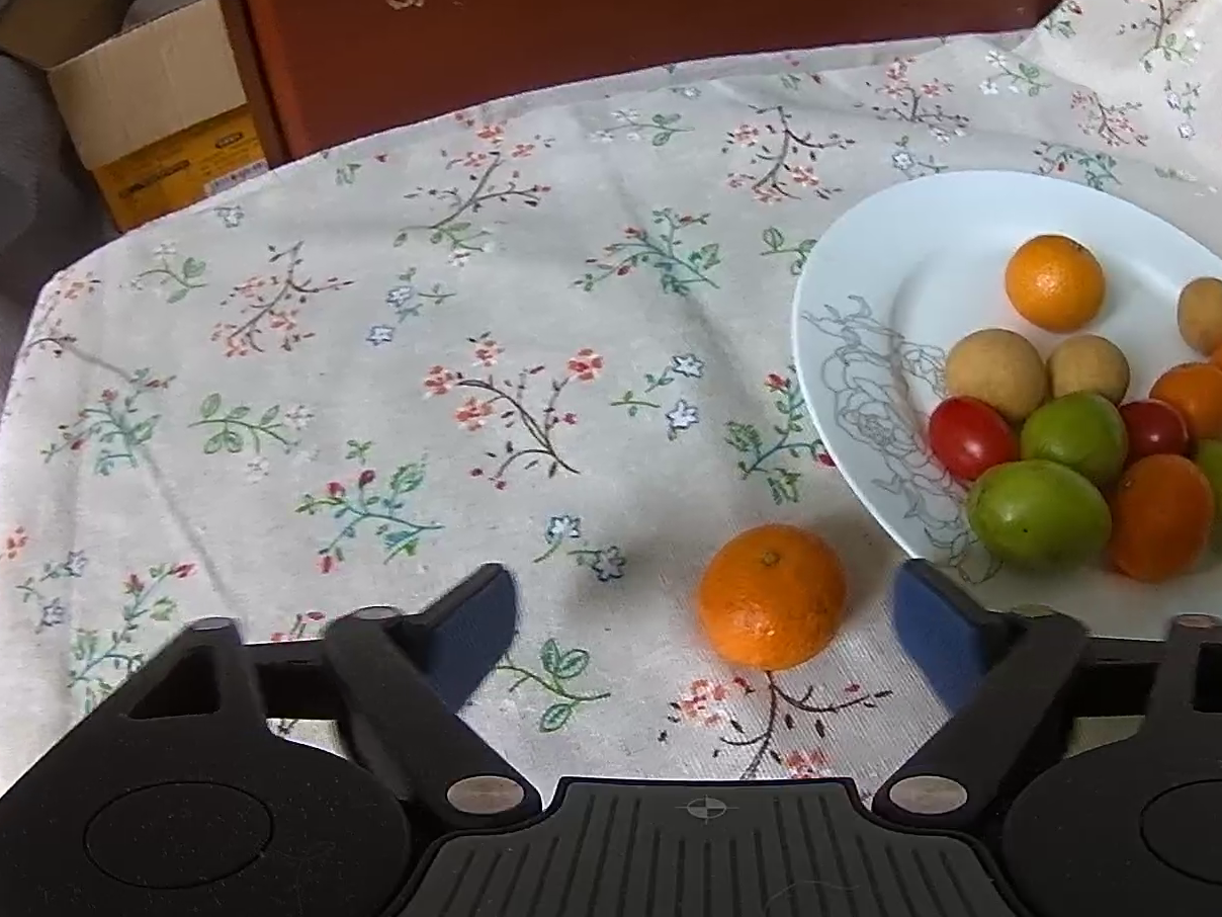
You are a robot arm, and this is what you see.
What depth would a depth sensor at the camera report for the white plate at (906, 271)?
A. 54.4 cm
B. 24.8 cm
B
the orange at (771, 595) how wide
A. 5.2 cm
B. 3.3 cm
B
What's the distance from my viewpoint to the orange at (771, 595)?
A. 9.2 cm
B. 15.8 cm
B
